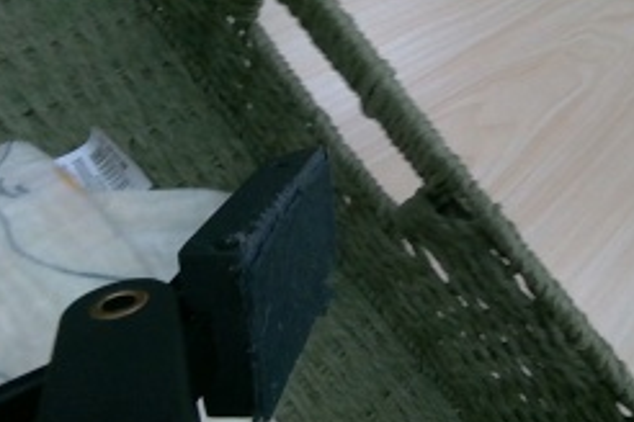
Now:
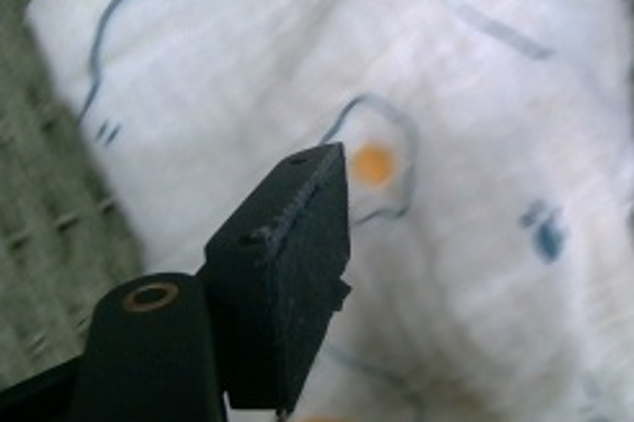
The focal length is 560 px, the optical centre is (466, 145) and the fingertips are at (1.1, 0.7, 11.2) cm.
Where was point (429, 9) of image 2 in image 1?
[20, 276]
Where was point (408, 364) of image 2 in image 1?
out of view
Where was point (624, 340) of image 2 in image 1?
out of view
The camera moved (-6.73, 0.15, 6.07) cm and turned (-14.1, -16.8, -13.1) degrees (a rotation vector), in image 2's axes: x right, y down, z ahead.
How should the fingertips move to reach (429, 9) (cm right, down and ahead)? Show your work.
Same point in image 1: (20, 276)
Lens distortion: small
With the camera's turn undone = (20, 276) rotated by (14.1, 16.8, 13.1) degrees = (244, 57)
Shift in x = 244 - 429 = -185 px
Pixels from centre = 244 - 466 = -222 px
Depth = (focal length · move right - pixels from centre · move ahead) / shift = (560 · (-6.73) - (-222) · 6.07) / (-185) = (-3768.8 - (-1347.54)) / (-185) = -2421.26 / (-185) = 13.1 cm
Right of the camera = (x - centre x) · depth / focal length = (429 - 466) · 13.1 / 560 = -0.9 cm
Down from the camera = (y - centre y) · depth / focal length = (9 - 145) · 13.1 / 560 = -3.2 cm
From the fingertips = (right, down, depth) - fingertips = (-0.9, -3.2, 13.1) - (1.1, 0.7, 11.2) = (-2.0, -3.9, 1.9) cm
Is that point where the fingertips would close? no
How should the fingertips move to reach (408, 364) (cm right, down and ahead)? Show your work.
Same point in image 1: out of view, so can't triangulate
Depth ≈ 12.8 cm
Right of the camera = (x - centre x) · depth / focal length = (408 - 466) · 12.8 / 560 = -1.3 cm
Down from the camera = (y - centre y) · depth / focal length = (364 - 145) · 12.8 / 560 = 5.0 cm
From the fingertips = (right, down, depth) - fingertips = (-1.3, 5.0, 12.8) - (1.1, 0.7, 11.2) = (-2.4, 4.3, 1.6) cm
Is that point where the fingertips would close? no
